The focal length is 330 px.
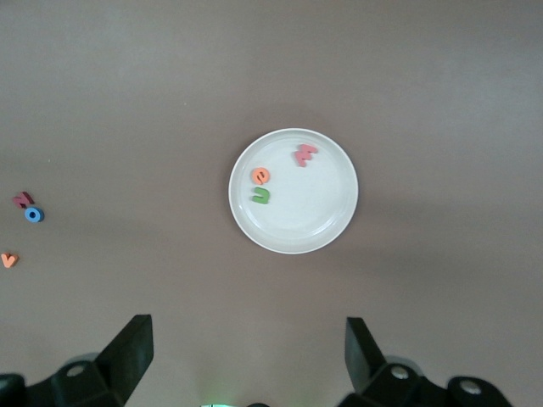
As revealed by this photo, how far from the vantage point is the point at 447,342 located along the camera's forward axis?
0.597 meters

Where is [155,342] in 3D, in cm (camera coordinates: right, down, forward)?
(-21.9, 25.7, 60.7)

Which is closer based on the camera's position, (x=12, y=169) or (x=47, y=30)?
(x=47, y=30)

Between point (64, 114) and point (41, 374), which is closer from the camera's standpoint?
point (64, 114)

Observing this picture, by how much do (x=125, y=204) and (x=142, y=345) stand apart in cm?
44.4

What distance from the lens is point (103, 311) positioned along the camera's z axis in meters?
0.591

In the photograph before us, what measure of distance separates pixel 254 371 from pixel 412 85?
0.568m

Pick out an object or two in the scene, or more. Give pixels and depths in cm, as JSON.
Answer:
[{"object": "beige plate", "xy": [309, 217], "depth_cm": 53.4}]

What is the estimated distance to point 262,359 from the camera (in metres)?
0.613

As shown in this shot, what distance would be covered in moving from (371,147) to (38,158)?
52.7 centimetres

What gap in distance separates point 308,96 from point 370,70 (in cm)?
9.7

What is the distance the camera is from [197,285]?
22.61 inches

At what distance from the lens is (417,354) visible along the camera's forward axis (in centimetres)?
60.4

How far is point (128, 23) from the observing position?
46.7cm

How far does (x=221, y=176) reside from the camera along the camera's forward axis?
524 mm

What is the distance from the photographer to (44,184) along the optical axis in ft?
1.742

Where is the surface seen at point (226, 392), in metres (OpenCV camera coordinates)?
(-0.092, 0.365, 0.634)

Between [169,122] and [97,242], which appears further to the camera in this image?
[97,242]
